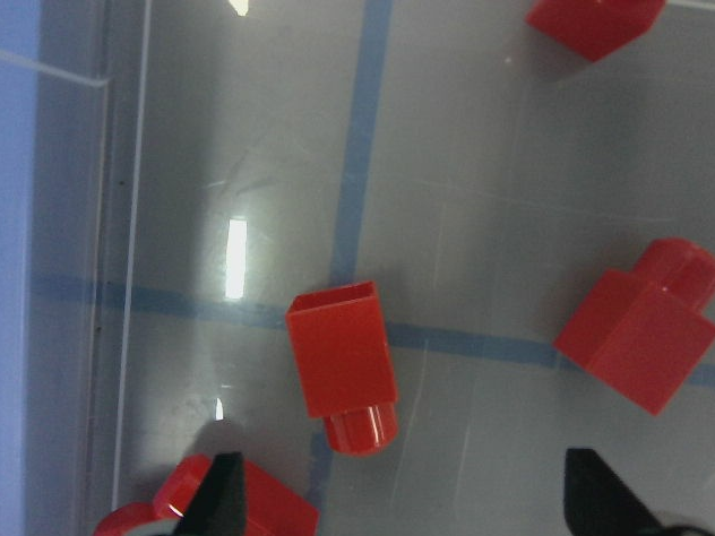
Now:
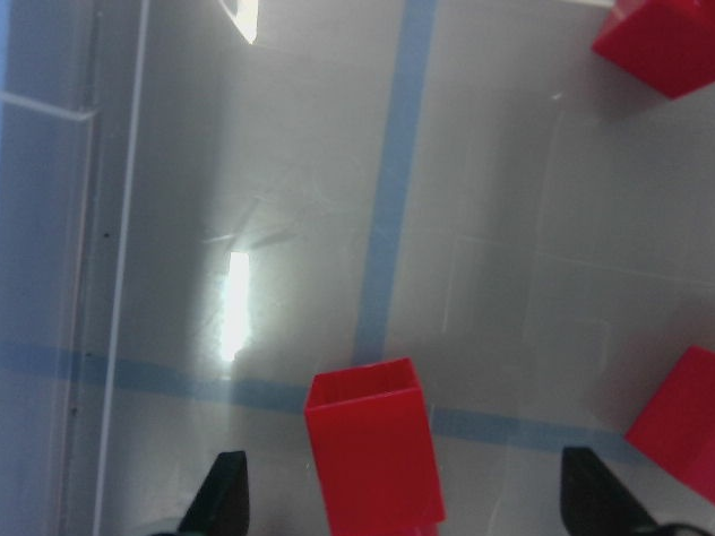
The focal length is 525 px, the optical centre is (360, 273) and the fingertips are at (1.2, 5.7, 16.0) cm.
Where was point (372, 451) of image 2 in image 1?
[338, 346]
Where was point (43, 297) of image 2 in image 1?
[72, 236]
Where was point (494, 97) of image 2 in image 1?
[445, 61]
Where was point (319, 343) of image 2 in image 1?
[300, 271]
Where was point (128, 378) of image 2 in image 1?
[143, 302]
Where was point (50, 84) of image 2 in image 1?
[73, 55]
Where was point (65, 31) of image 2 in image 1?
[82, 10]
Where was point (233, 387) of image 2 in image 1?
[230, 308]
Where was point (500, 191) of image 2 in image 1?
[450, 142]
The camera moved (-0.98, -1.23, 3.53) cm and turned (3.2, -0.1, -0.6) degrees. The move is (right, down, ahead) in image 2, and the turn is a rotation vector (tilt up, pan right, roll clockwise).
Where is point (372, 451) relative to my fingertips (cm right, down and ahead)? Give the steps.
Match in image 1: (338, 346)
Lens distortion: small
With the camera's turn undone = (338, 346) rotated by (-3.2, 0.1, 0.6) degrees = (338, 376)
Shift in y = 376 - 451 = -75 px
Pixels from centre = 376 - 273 = 103 px
Depth = (focal length * move down - pixels from centre * move ahead) / shift = (525 * (-1.23) - 103 * 3.53) / (-75) = (-645.75 - 363.59) / (-75) = -1009.34 / (-75) = 13.5 cm
Right of the camera = (x - centre x) * depth / focal length = (372 - 360) * 13.5 / 525 = 0.3 cm
Down from the camera = (y - centre y) * depth / focal length = (451 - 273) * 13.5 / 525 = 4.6 cm
From the fingertips = (right, down, depth) - fingertips = (0.3, 4.6, 13.5) - (1.2, 5.7, 16.0) = (-0.9, -1.1, -2.5) cm
Would closing now pinch that exact spot? maybe
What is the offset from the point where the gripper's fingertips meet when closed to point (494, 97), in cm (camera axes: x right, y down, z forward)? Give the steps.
Match in image 1: (445, 61)
Lens distortion: small
With the camera's turn undone = (445, 61) rotated by (-3.2, 0.1, 0.6) degrees = (446, 95)
Shift in x = 446 - 494 = -48 px
Pixels from centre = 446 - 360 = 86 px
Depth = (focal length * move right - pixels from centre * move ahead) / shift = (525 * (-0.98) - 86 * 3.53) / (-48) = (-514.5 - 303.58) / (-48) = -818.08 / (-48) = 17.0 cm
Right of the camera = (x - centre x) * depth / focal length = (494 - 360) * 17.0 / 525 = 4.3 cm
Down from the camera = (y - centre y) * depth / focal length = (97 - 273) * 17.0 / 525 = -5.7 cm
From the fingertips = (right, down, depth) - fingertips = (4.3, -5.7, 17.0) - (1.2, 5.7, 16.0) = (3.1, -11.4, 1.0) cm
Would closing now pinch that exact spot? no
